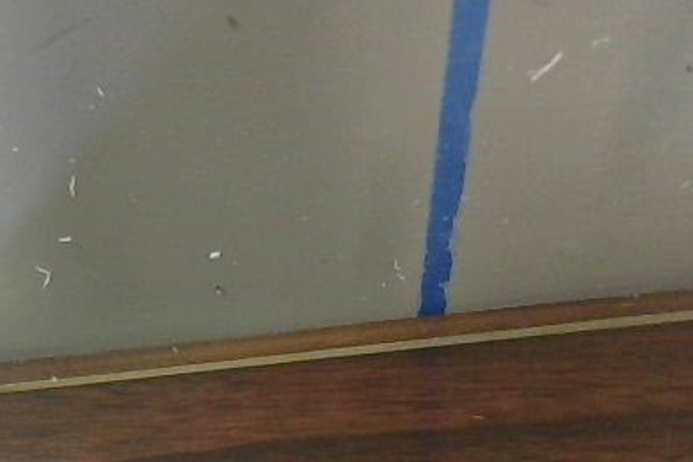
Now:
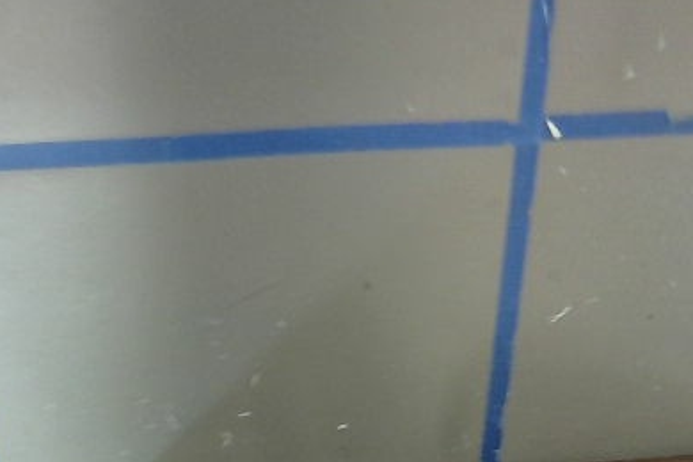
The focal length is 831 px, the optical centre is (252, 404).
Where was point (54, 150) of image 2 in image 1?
out of view
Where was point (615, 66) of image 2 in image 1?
out of view
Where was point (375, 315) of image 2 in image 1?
[243, 77]
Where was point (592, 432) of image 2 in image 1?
[585, 256]
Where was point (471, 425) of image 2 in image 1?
[405, 250]
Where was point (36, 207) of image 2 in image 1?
out of view
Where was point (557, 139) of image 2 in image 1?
out of view
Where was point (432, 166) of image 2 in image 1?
out of view
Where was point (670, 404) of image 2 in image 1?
out of view
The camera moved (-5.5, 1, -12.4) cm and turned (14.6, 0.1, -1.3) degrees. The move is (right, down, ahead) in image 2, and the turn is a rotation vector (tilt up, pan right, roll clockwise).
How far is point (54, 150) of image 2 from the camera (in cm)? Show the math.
In image 1: out of view, so can't triangulate
Estimated depth ≈ 31.7 cm
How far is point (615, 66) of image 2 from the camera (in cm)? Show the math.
In image 1: out of view, so can't triangulate
Estimated depth ≈ 31.2 cm
